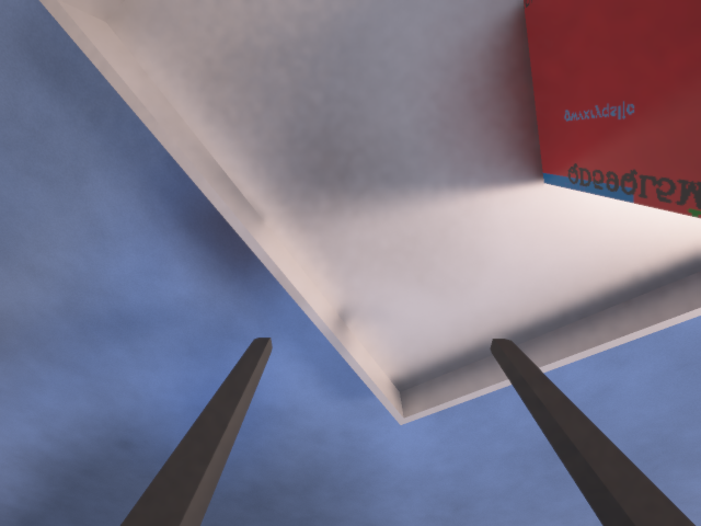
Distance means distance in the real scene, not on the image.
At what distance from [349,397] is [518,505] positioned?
18.3 cm

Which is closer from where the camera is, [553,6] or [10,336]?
[553,6]

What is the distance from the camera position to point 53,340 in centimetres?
15.8

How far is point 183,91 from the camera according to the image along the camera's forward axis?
0.324 feet

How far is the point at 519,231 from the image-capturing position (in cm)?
11.6

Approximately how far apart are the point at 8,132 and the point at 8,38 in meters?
0.035

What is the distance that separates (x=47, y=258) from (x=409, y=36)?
19.5 centimetres

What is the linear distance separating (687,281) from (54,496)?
48.1cm

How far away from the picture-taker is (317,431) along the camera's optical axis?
0.184 meters

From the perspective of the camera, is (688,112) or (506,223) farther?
(506,223)

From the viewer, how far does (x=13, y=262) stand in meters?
0.136

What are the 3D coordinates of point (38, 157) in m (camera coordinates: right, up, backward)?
(-0.135, 0.046, -0.114)

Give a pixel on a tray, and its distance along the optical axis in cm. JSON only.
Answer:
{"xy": [394, 181], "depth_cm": 10.9}

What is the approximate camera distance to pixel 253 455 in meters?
0.199

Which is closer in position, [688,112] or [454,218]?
[688,112]

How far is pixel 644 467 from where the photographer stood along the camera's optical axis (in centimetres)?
18.8

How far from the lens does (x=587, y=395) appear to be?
0.160 meters

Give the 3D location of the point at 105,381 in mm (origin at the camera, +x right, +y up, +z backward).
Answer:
(-159, -77, -171)
